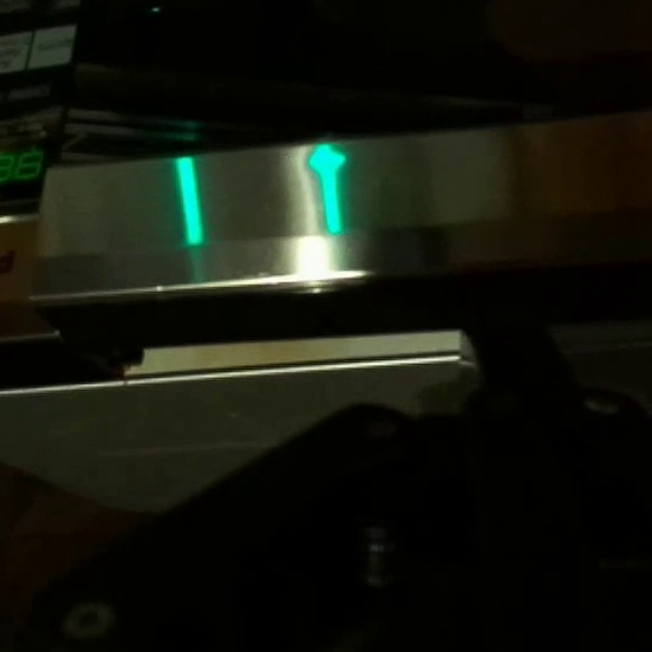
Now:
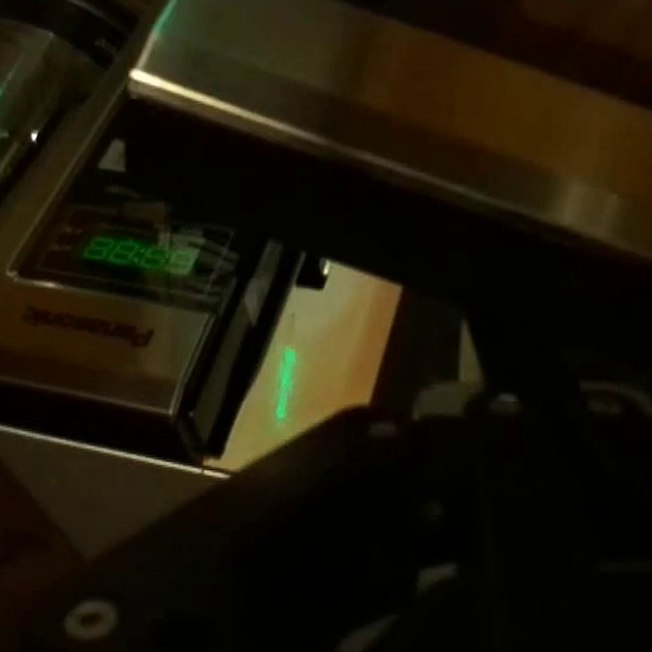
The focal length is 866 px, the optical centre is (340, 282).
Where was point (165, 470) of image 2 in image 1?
[89, 392]
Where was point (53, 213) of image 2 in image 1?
out of view
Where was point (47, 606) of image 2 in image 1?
on the gripper
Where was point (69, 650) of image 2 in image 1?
on the gripper
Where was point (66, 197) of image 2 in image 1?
out of view
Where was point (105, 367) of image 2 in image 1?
out of view
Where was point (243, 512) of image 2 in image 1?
on the gripper
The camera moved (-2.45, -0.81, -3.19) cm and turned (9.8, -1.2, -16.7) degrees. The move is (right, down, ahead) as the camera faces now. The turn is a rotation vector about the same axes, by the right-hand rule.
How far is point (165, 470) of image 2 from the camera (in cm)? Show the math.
In image 1: (89, 392)
Lens distortion: small
Without the rotation = (89, 392) rotated by (-9.8, 1.2, 16.7) degrees = (58, 467)
Parallax in x = 58 − 165 = -107 px
Pixels from centre = 58 − 340 = -282 px
Depth = (focal length × move right − pixels from centre × move ahead) / parallax = (866 × (-2.45) − (-282) × (-3.19)) / (-107) = (-2121.7 − 899.58) / (-107) = -3021.28 / (-107) = 28.2 cm
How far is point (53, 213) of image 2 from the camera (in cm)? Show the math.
In image 1: out of view, so can't triangulate
Depth ≈ 30.5 cm
